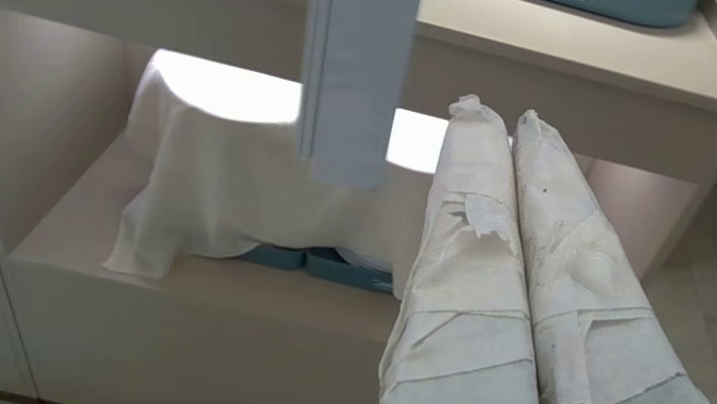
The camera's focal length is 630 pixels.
Q1. Report the depth value at the spot at pixel column 57, row 393. Use a full sentence.
A1. The spot at pixel column 57, row 393 lies at roughly 117.1 centimeters from the camera.

Q2. How do the spot at pixel column 316, row 402 and the spot at pixel column 207, row 106 compare, which is closer to the camera? Use a full sentence.
A2. Between the spot at pixel column 316, row 402 and the spot at pixel column 207, row 106, the one more in the foreground is the spot at pixel column 207, row 106.

Q3. Need depth of the spot at pixel column 246, row 309 from the camera. Use a full sentence.
A3. The distance between the lens and the spot at pixel column 246, row 309 is 93.9 centimeters.

